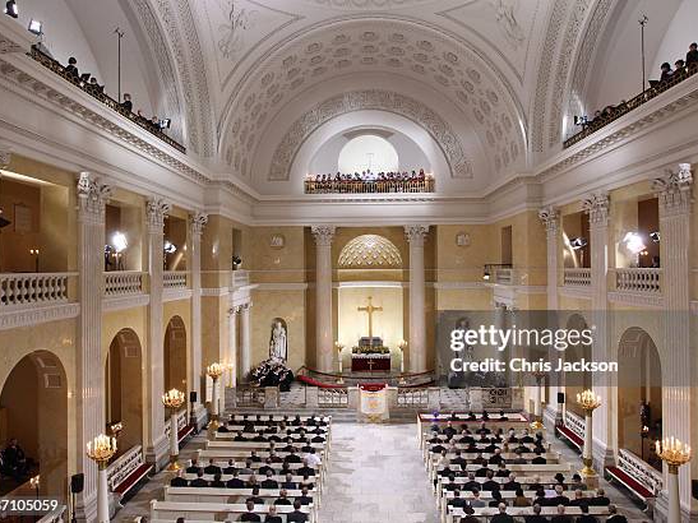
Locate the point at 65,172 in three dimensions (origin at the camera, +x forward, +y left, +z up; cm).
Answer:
(1146, 576, 181)

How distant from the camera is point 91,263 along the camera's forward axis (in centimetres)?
1229

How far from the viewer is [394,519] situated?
12187 mm

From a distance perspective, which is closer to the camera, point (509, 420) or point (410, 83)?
point (509, 420)

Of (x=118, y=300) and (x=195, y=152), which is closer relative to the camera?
(x=118, y=300)

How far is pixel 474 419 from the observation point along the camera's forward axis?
17.6 metres

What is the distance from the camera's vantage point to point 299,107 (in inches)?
964

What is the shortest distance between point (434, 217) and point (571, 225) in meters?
7.34

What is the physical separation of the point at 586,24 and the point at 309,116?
12.7 meters

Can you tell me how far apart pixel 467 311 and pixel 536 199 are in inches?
305

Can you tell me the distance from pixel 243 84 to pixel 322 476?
13125 mm

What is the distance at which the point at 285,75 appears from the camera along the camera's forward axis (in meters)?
21.5

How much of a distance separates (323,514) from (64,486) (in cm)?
544

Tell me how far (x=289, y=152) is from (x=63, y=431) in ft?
53.5

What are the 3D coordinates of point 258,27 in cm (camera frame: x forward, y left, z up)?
(1795, 291, 755)

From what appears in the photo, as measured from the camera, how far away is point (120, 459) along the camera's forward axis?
44.4 ft

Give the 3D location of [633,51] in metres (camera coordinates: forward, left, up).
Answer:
(15.86, -8.26, 6.10)

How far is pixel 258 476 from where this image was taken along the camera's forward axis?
1293 cm

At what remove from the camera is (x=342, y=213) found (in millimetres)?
25316

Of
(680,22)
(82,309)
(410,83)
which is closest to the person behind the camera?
(82,309)

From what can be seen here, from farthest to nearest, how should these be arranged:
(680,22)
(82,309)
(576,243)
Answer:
(576,243)
(680,22)
(82,309)

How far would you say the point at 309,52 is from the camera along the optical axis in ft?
67.7

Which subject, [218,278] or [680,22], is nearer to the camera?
[680,22]
